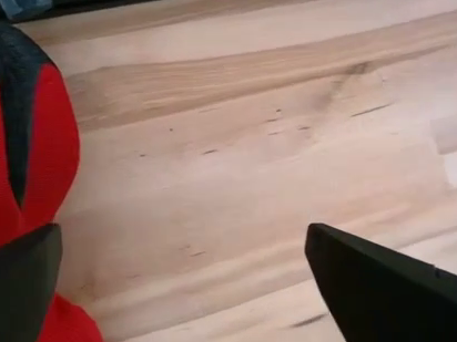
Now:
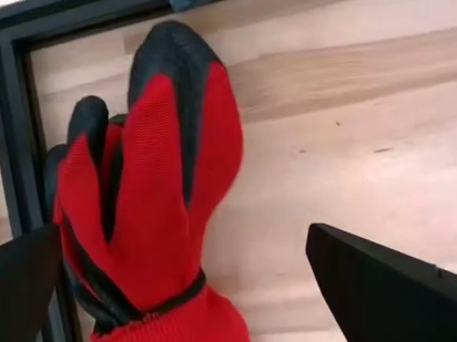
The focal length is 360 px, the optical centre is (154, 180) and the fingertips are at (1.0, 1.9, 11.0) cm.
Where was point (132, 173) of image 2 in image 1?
out of view
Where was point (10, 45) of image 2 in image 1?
out of view
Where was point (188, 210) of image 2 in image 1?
[21, 209]
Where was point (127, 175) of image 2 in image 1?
out of view
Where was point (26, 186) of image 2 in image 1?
out of view
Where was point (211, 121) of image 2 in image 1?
[44, 117]
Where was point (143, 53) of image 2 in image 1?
out of view
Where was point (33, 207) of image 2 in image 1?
out of view
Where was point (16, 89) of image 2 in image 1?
out of view
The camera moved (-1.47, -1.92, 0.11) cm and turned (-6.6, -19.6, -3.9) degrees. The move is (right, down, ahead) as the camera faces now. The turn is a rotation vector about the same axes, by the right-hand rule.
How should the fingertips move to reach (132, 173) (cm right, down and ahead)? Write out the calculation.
In image 1: out of view, so can't triangulate
Depth ≈ 12.8 cm
Right of the camera = (x − centre x) × depth ÷ focal length = (132 − 154) × 12.8 ÷ 360 = -0.8 cm
Down from the camera = (y − centre y) × depth ÷ focal length = (173 − 180) × 12.8 ÷ 360 = -0.2 cm
From the fingertips = (right, down, depth) − fingertips = (-0.8, -0.2, 12.8) − (1.0, 1.9, 11.0) = (-1.8, -2.1, 1.8) cm
Between the fingers? no
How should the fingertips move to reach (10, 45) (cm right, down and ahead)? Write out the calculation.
In image 1: out of view, so can't triangulate
Depth ≈ 19.2 cm
Right of the camera = (x − centre x) × depth ÷ focal length = (10 − 154) × 19.2 ÷ 360 = -7.7 cm
Down from the camera = (y − centre y) × depth ÷ focal length = (45 − 180) × 19.2 ÷ 360 = -7.2 cm
From the fingertips = (right, down, depth) − fingertips = (-7.7, -7.2, 19.2) − (1.0, 1.9, 11.0) = (-8.7, -9.1, 8.2) cm
Between the fingers? no
